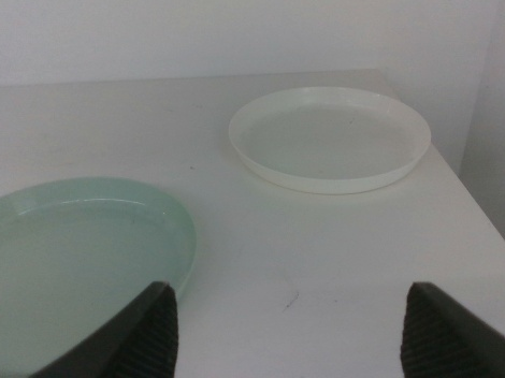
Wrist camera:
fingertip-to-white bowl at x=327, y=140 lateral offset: 5 centimeters right
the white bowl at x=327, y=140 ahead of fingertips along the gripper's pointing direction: 37 centimeters
